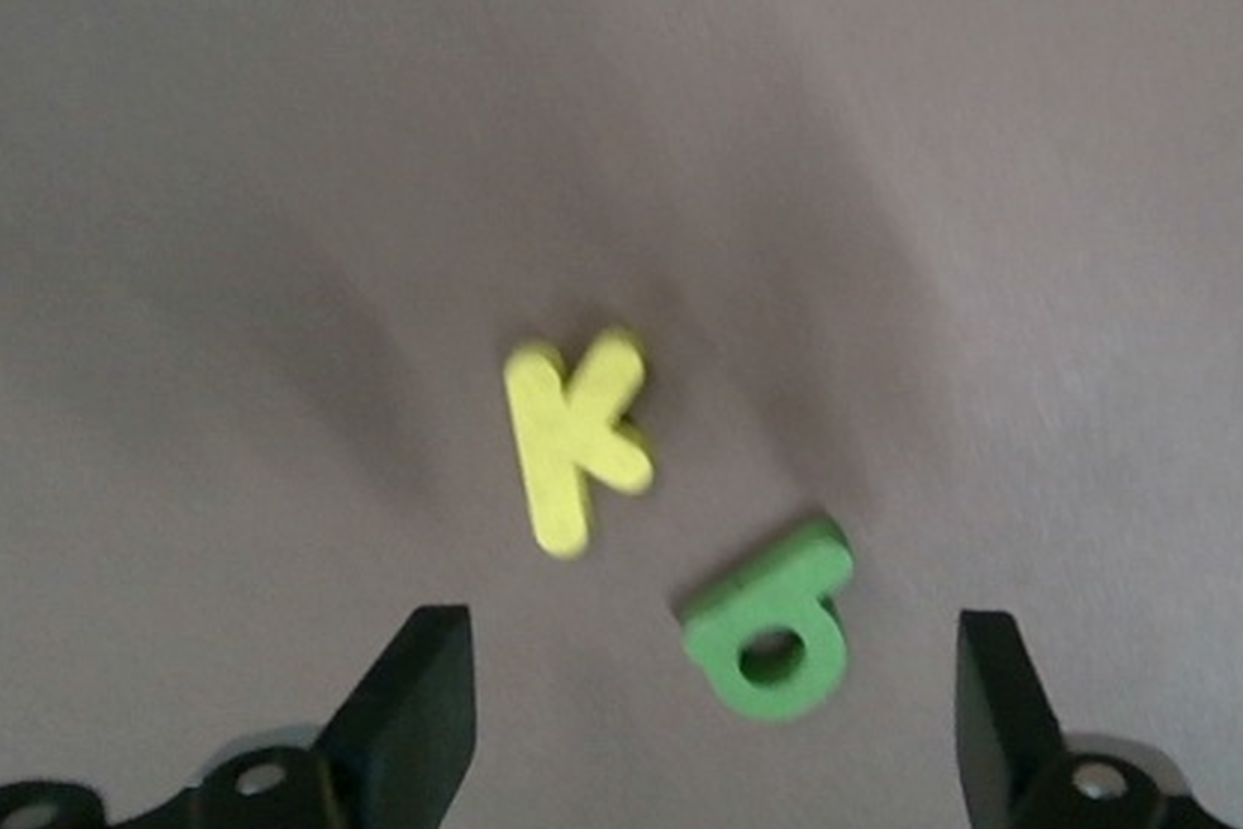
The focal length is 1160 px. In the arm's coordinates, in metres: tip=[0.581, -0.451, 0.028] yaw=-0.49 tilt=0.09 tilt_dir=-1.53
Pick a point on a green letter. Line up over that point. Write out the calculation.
Green letter: at (770, 615)
Going straight down, the gripper lands at: (714, 609)
Error right in the image ~ 0.010 m
Error up in the image ~ -0.002 m
Image right, in the arm's axes = (cos(yaw), sin(yaw)) = (cos(-0.49), sin(-0.49)) = (0.882, -0.471)
Image up, in the arm's axes = (-sin(yaw), cos(yaw)) = (0.471, 0.882)
Move = error right * image right + error up * image up = 0.010 * (0.882, -0.471) + (-0.002) * (0.471, 0.882) = (0.008, -0.006) m
New position = tip + move = (0.581, -0.451) + (0.008, -0.006) = (0.589, -0.457) m
Distance to move = sqrt(0.008**2 + (-0.006)**2) = 0.010 m
Lined up before moving (within 0.02 m)? 0.010 < 0.02, so yes
